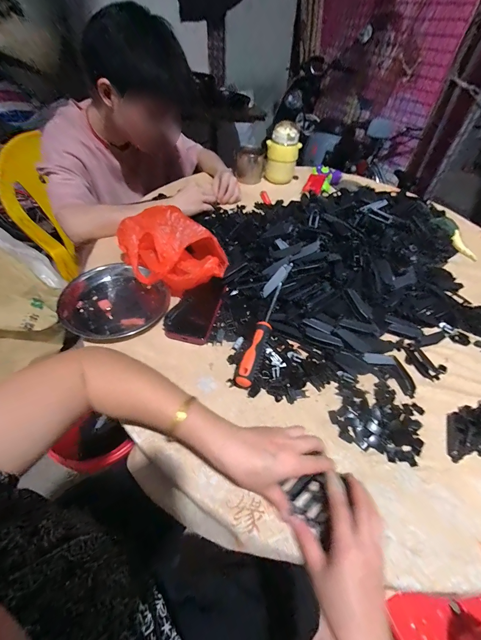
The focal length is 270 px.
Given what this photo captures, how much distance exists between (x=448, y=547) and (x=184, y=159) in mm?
1155

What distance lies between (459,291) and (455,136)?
7.296ft

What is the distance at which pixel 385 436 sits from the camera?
394 millimetres

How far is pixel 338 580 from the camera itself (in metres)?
0.263

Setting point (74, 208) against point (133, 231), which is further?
point (74, 208)

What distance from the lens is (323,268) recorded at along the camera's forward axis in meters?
0.522

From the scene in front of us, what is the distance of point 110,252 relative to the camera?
63.2cm

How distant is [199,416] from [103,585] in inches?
6.52

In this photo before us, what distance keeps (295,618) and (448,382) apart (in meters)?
0.459

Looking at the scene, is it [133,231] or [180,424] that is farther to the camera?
[133,231]

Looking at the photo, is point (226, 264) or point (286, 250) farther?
point (286, 250)

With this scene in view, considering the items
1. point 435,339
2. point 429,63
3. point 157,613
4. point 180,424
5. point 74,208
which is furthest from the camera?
point 429,63

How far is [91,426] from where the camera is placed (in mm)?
953

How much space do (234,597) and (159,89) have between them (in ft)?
3.924

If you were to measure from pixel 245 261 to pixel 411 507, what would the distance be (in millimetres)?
467

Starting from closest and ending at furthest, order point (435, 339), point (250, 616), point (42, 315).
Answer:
point (250, 616) < point (435, 339) < point (42, 315)

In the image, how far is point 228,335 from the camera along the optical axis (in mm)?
484

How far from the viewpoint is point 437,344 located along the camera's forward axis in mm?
520

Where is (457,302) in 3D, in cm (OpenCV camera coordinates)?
(46.4, -3.8, 58.2)

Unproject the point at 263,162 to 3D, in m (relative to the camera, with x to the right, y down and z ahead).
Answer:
(0.078, -0.535, 0.920)

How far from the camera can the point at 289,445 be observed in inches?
12.49

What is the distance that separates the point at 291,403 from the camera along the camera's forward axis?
0.416 m

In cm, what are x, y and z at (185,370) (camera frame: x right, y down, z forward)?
(-8.9, 8.1, 44.1)
